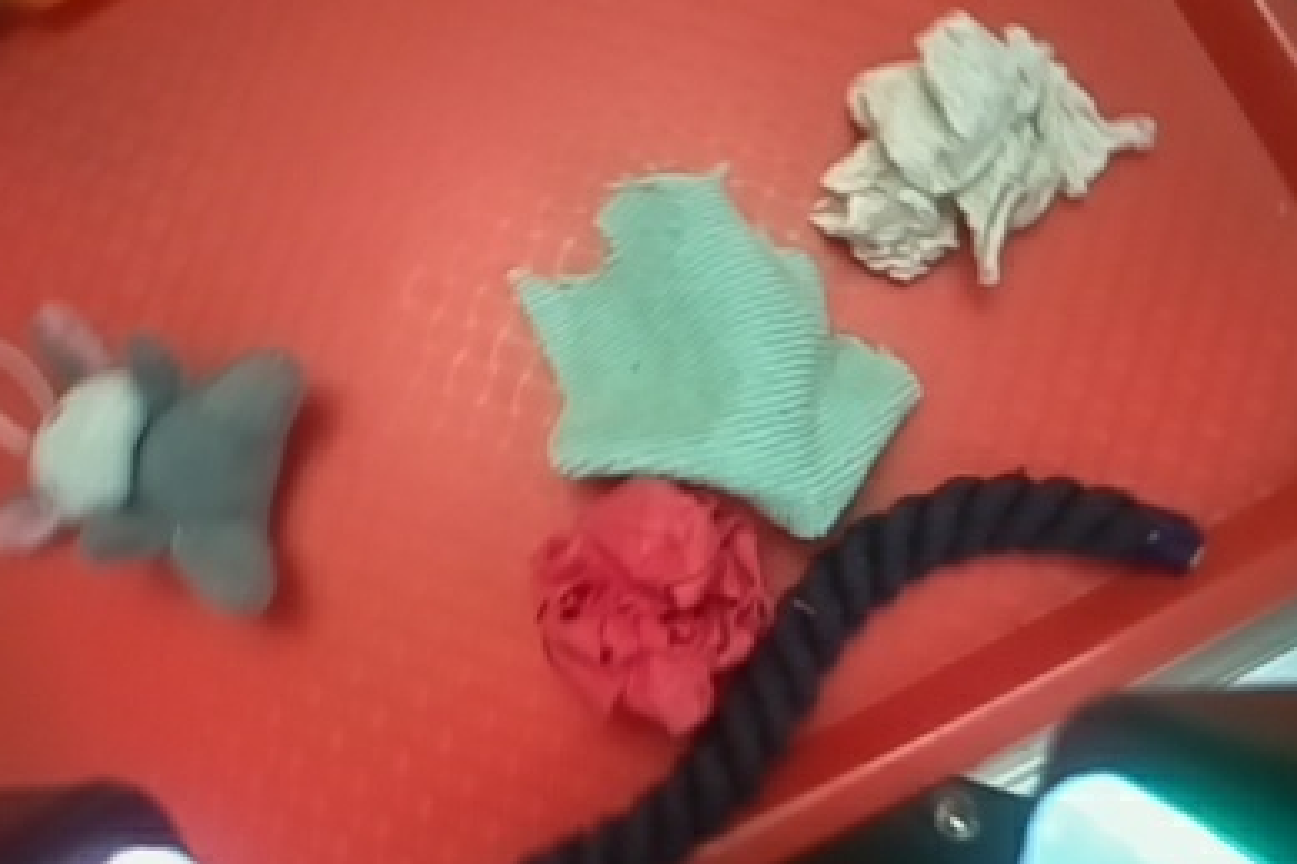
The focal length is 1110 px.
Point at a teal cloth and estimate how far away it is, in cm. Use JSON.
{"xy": [705, 368], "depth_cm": 22.5}
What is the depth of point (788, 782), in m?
0.238
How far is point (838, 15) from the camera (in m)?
0.260
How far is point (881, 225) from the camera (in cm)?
23.7
